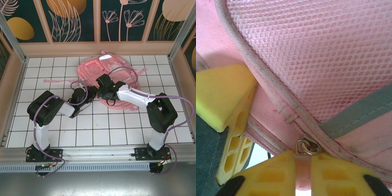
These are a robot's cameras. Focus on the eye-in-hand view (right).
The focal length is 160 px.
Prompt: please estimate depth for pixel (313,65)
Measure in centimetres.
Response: ~7.3 centimetres

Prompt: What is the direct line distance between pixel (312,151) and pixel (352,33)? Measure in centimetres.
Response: ~5.9 centimetres

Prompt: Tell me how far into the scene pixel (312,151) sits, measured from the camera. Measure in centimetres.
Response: ~8.5 centimetres

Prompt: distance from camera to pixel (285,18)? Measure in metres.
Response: ~0.070 metres

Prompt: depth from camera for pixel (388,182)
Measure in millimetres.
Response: ~76 millimetres

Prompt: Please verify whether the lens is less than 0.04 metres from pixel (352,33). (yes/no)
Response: no

